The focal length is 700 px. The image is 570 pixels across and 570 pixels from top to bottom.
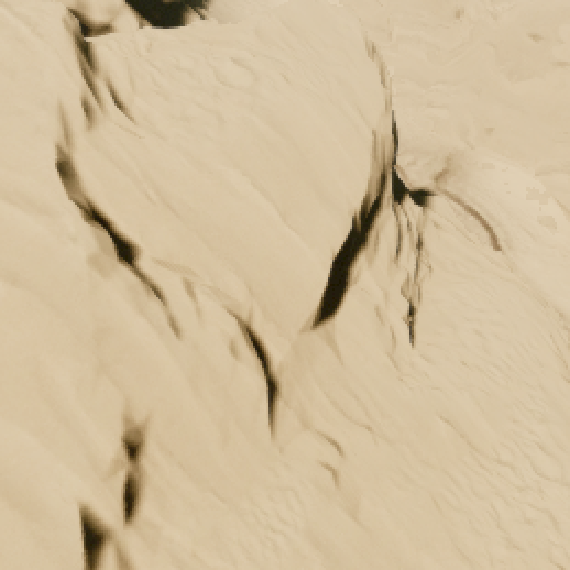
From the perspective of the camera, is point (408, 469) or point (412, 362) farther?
point (412, 362)

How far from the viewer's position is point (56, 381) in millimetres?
11143

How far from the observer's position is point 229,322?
13.0m

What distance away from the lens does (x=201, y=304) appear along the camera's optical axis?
12831 millimetres

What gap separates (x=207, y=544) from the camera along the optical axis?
38.7 ft

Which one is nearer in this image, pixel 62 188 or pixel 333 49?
pixel 62 188

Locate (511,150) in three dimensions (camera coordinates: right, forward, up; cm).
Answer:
(1175, 3457, 693)

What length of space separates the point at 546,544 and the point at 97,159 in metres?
11.8

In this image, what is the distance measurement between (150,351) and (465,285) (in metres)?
10.1

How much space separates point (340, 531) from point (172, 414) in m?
3.66

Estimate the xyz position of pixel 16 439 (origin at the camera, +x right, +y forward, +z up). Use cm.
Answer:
(-363, 1095, -216)

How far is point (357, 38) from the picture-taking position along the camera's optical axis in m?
17.8

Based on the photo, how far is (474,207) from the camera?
32.6 meters

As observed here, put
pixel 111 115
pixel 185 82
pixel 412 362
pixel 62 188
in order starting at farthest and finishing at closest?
pixel 412 362
pixel 185 82
pixel 111 115
pixel 62 188

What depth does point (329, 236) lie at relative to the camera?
14903 millimetres

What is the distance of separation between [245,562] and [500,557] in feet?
18.4

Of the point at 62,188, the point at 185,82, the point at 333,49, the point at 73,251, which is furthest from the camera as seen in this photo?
the point at 333,49

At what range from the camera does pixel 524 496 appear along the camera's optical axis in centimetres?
1521

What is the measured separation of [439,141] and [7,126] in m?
26.6

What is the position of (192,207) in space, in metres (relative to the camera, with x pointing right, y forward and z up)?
(-1.60, 13.81, 1.46)

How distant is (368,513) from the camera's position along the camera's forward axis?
43.9 feet

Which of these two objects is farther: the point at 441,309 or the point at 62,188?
the point at 441,309

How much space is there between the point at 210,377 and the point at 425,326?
23.2 ft
